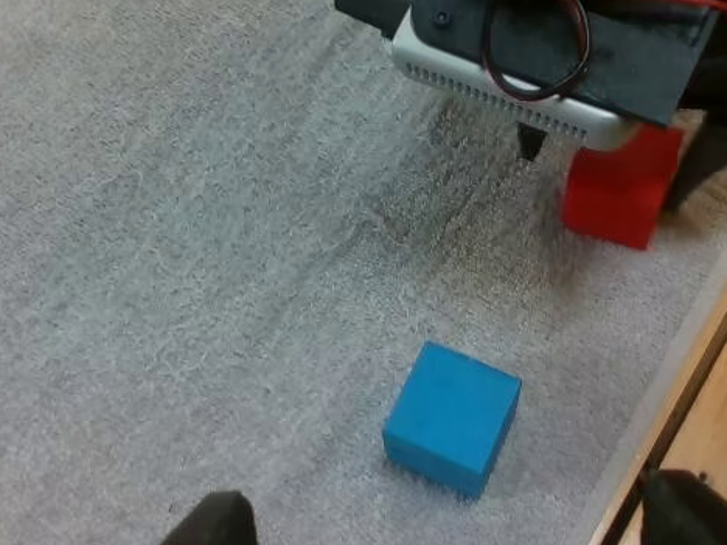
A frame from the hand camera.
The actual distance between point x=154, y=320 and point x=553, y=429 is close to 0.177 m.
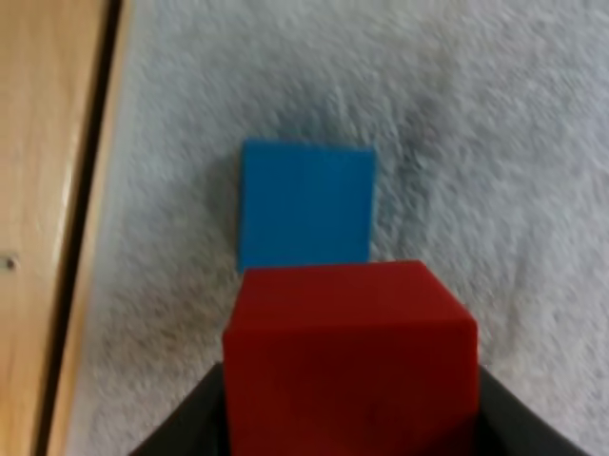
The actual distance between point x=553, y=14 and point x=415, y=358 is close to 0.183 m.
